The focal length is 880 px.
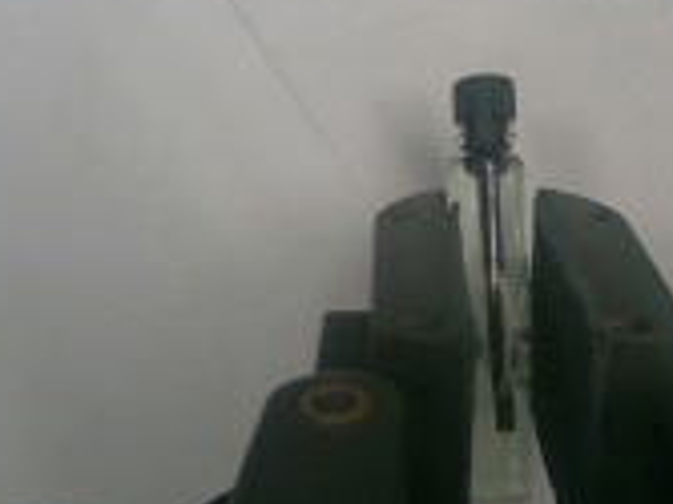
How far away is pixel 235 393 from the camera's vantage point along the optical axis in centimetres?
12.5

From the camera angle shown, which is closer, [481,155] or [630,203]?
[481,155]

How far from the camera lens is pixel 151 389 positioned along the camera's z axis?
0.127m

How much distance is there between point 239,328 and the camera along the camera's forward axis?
0.417ft

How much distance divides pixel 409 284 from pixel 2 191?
3.07 inches

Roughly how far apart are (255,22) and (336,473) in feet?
0.298

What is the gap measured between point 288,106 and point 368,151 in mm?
14

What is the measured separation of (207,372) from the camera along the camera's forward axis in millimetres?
126

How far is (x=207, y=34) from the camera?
0.138m

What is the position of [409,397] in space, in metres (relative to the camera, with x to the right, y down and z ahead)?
(0.006, 0.013, 0.077)

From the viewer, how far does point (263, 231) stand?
0.426ft

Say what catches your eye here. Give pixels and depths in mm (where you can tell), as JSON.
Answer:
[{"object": "black cap", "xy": [485, 102], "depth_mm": 95}, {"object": "small glass vial", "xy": [497, 211]}]

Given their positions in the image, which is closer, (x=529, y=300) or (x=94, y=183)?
(x=529, y=300)

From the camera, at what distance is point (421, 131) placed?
13.0 centimetres

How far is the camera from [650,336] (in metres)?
0.072

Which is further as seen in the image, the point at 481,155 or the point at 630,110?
the point at 630,110

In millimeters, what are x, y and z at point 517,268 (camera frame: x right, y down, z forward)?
(20, 2, 94)

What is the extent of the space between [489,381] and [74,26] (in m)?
0.090
